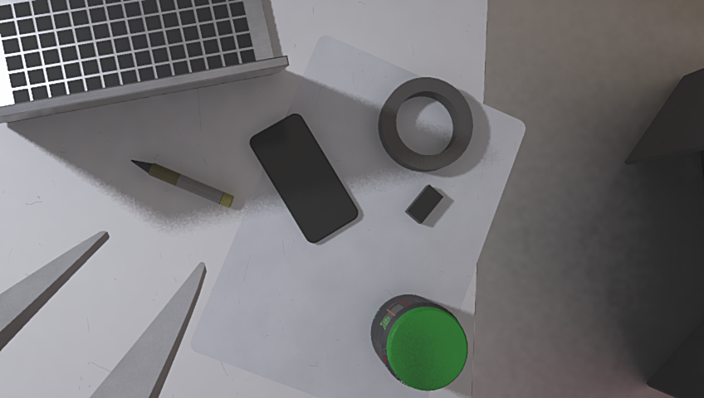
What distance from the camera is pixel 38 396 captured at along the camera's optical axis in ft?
1.827

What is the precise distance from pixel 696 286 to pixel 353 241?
4.931 ft

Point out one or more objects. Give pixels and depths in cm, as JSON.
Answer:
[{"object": "laptop", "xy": [124, 50], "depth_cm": 57.9}, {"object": "marker", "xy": [186, 183], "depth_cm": 57.6}, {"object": "phone", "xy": [304, 177], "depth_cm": 59.9}]

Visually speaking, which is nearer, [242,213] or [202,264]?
[202,264]

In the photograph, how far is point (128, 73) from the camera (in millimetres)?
578

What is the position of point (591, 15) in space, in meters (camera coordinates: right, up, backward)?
(0.760, 0.583, -1.644)

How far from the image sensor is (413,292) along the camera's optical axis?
2.019 ft

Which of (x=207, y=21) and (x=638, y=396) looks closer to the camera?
(x=207, y=21)

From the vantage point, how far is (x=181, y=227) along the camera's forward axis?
1.925 ft

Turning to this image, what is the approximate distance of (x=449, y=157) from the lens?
0.607 m

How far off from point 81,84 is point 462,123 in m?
0.432

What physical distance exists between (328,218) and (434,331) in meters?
0.176

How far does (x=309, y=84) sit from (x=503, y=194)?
1088 mm

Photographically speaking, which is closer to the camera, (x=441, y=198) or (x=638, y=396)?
(x=441, y=198)

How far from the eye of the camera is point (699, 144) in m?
1.334

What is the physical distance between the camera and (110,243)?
0.576 m

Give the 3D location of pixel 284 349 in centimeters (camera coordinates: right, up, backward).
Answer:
(-7.7, -17.2, -59.2)

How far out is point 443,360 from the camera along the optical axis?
1.698 feet
